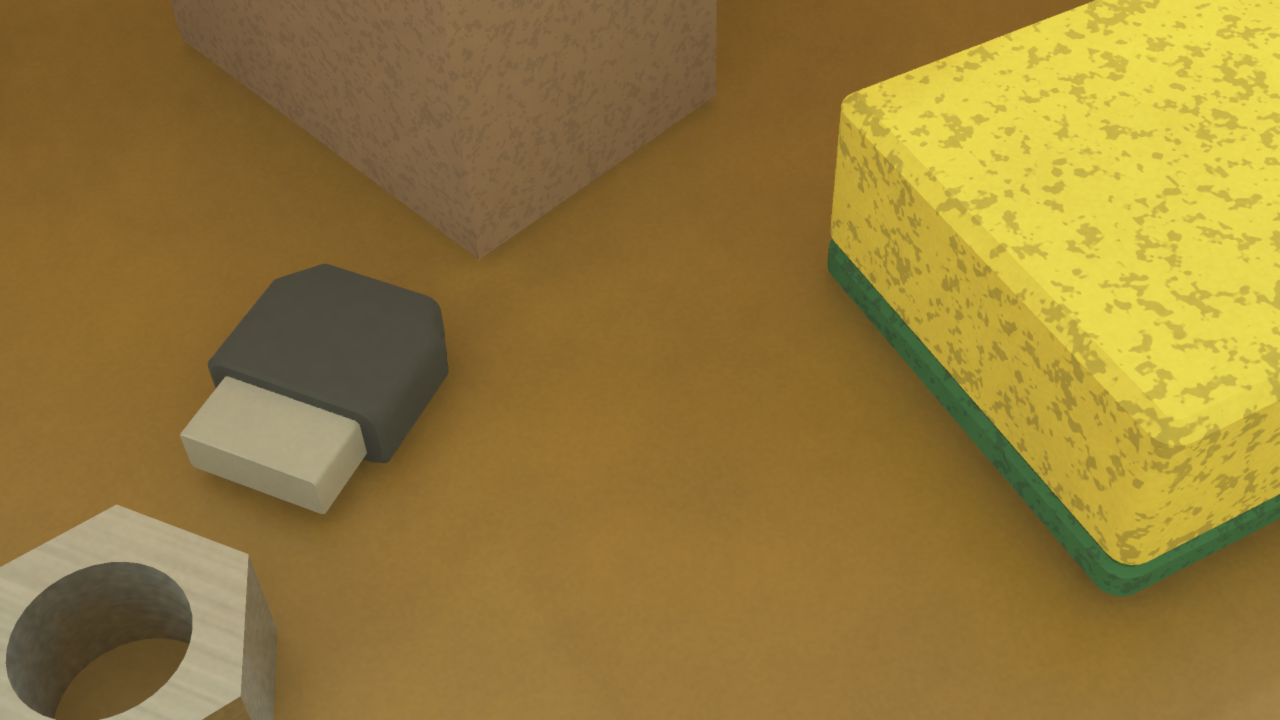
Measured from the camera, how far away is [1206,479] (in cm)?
18.3

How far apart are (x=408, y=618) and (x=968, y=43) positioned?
5.48 inches

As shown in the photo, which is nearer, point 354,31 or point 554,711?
point 554,711

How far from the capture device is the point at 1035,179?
0.199 m

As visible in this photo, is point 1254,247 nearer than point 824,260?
Yes

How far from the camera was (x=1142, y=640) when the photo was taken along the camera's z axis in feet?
0.635

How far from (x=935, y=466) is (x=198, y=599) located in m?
0.095

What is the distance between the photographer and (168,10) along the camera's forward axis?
281mm

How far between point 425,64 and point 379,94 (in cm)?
1.8

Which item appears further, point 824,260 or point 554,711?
point 824,260

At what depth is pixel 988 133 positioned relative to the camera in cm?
20.4

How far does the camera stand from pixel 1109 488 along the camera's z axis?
0.186 m

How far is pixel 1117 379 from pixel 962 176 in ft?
0.116

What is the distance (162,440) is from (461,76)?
0.210 ft

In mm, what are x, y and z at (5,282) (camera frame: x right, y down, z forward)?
(-95, -12, 238)

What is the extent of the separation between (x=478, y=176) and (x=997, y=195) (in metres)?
0.074

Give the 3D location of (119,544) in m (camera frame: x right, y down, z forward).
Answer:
(-0.061, 0.022, 0.186)

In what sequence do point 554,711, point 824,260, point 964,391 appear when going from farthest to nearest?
point 824,260 → point 964,391 → point 554,711

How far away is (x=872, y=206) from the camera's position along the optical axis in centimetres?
21.3

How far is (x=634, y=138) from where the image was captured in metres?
0.250

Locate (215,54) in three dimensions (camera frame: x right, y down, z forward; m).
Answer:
(-0.071, -0.051, 0.267)

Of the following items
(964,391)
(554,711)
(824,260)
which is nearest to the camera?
(554,711)

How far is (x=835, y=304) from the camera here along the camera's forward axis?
0.231 meters
